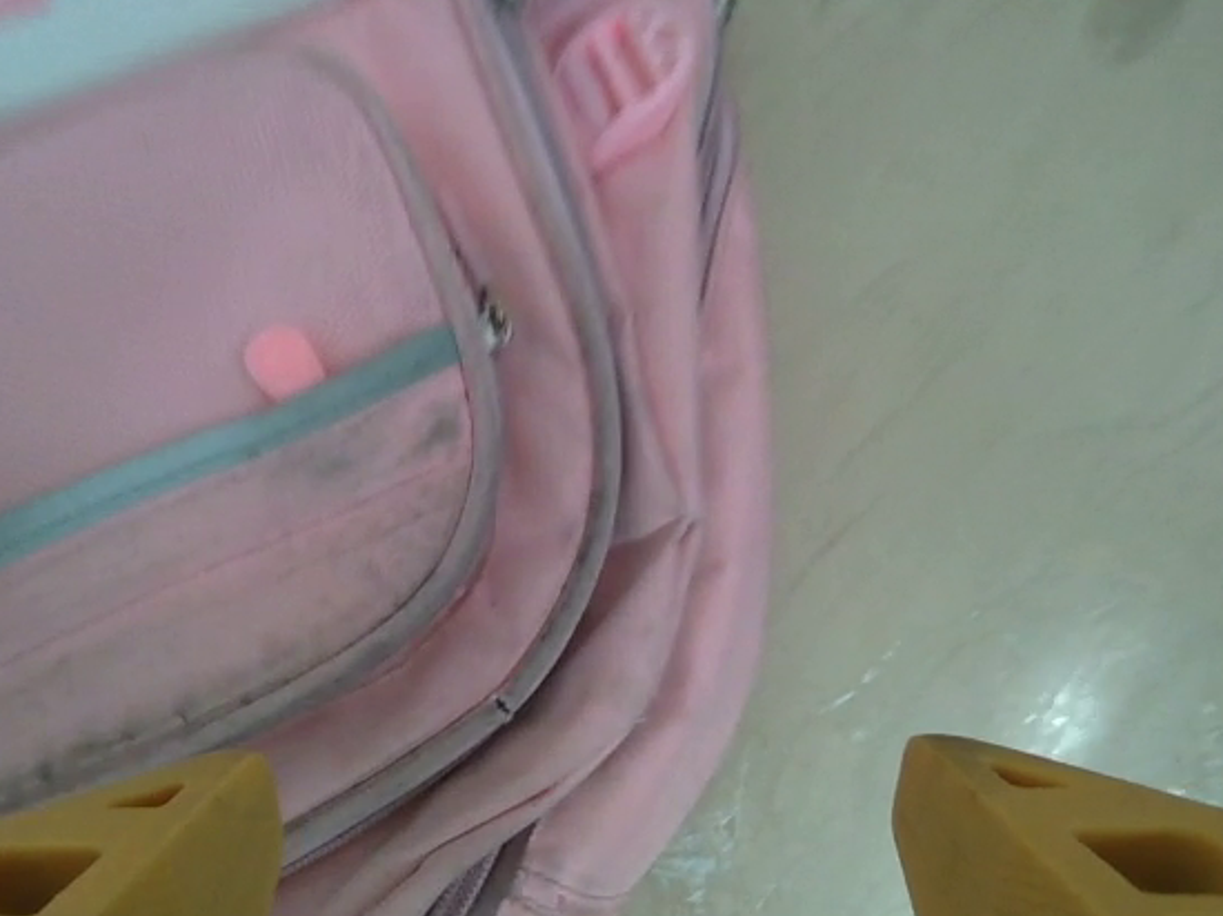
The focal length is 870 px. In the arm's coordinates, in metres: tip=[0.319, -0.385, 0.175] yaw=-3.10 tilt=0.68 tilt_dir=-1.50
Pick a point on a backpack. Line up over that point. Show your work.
Backpack: pixel (321, 356)
Going straight down, the gripper lands at: (601, 735)
Error right in the image ≈ -0.058 m
Error up in the image ≈ 0.077 m
Image right, in the arm's axes = (cos(yaw), sin(yaw)) = (cos(-3.10), sin(-3.10)) = (-0.999, -0.042)
Image up, in the arm's axes = (-sin(yaw), cos(yaw)) = (0.042, -0.999)
Move = error right * image right + error up * image up = -0.058 * (-0.999, -0.042) + 0.077 * (0.042, -0.999) = (0.061, -0.074) m
New position = tip + move = (0.319, -0.385) + (0.061, -0.074) = (0.380, -0.459) m
Distance to move = sqrt(0.061^2 + (-0.074)^2) = 0.096 m
Lined up already (within 0.02 m)? 0.096 >= 0.02, so no
